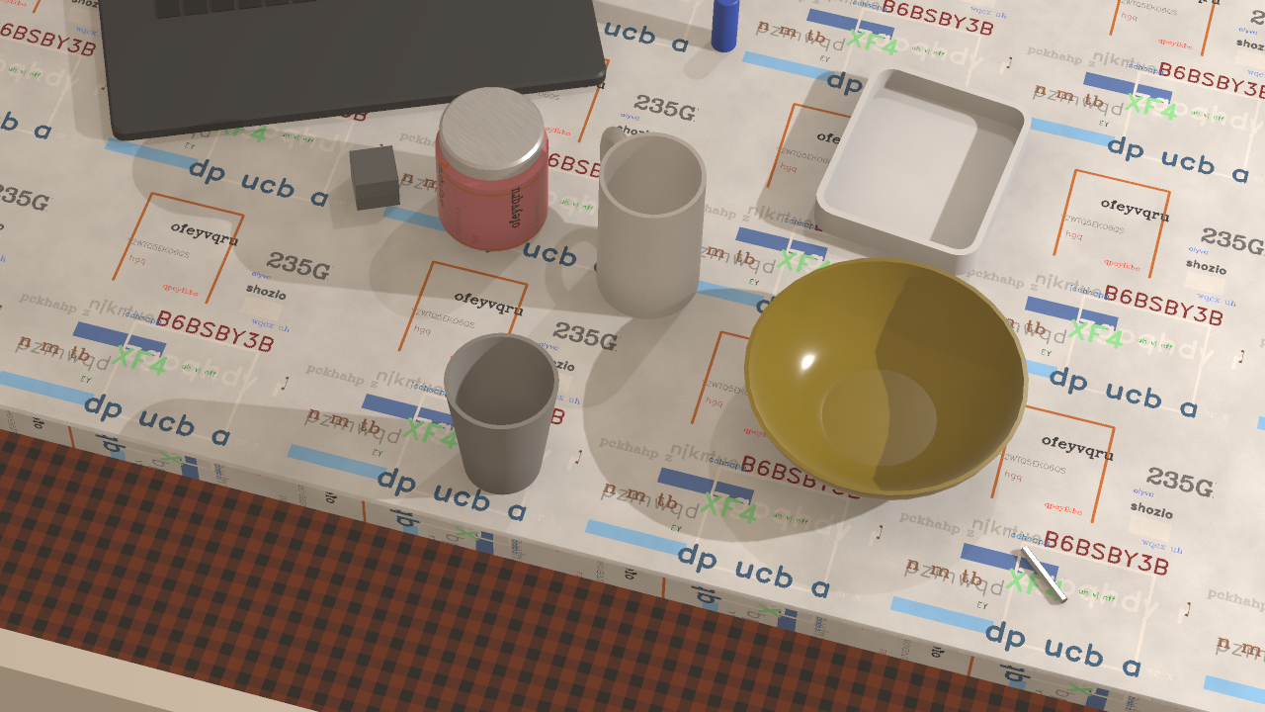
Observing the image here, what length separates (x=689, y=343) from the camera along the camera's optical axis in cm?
220.1

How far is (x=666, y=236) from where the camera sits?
7.008 ft

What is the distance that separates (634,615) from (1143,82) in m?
0.755

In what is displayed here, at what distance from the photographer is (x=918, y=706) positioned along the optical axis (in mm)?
2814

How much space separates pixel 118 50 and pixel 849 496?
0.605 m

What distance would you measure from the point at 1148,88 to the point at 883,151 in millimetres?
199

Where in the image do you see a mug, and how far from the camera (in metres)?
(638, 242), 2.141 metres

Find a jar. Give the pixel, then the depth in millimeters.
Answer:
(492, 169), 2161 millimeters

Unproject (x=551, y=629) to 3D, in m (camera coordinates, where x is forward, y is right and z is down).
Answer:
(2.846, -0.069, 0.233)

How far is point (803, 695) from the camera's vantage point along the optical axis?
2.817 m

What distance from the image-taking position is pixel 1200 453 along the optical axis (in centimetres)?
216.3

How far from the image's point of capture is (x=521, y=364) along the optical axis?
2103 mm

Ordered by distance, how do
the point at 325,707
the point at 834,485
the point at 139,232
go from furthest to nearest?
the point at 325,707 > the point at 139,232 > the point at 834,485

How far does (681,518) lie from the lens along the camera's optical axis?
212.6 centimetres

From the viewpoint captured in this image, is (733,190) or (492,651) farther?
(492,651)

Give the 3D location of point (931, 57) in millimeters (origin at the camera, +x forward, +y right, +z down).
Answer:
(2341, 210, -209)

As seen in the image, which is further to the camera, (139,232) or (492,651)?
(492,651)

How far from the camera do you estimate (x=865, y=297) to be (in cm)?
218.8

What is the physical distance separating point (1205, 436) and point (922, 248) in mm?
225
